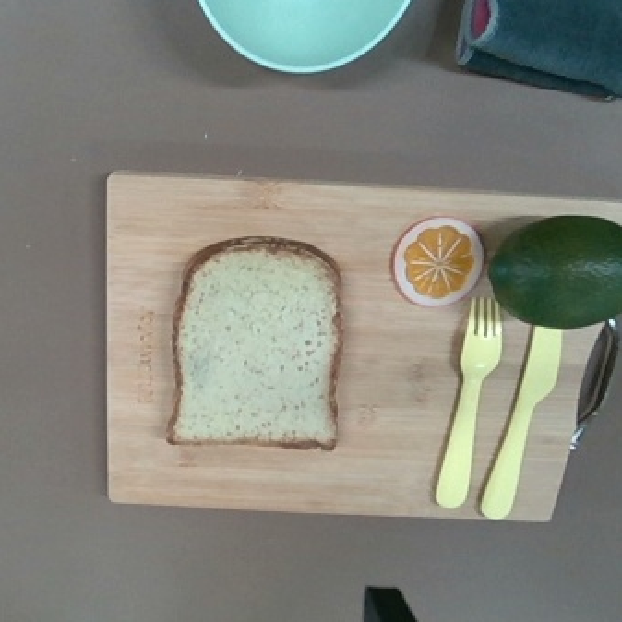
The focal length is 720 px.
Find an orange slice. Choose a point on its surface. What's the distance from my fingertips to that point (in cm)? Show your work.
Where the fingertips would meet: pixel (160, 604), depth ≈ 16.4 cm
Orange slice: pixel (438, 253), depth ≈ 44.7 cm
Ahead = object depth − fingertip depth = 44.7 − 16.4 = 28.3 cm
Right of the fingertips ≈ 15.5 cm
Down from the fingertips ≈ -11.7 cm
Distance = √(ahead² + right² + down²) = √(28.3² + 15.5² + (-11.7)²) = 34.3 cm
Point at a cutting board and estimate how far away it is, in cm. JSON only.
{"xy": [401, 346], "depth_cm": 47.4}
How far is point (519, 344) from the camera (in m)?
0.47
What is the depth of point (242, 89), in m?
0.43
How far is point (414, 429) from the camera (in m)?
0.50
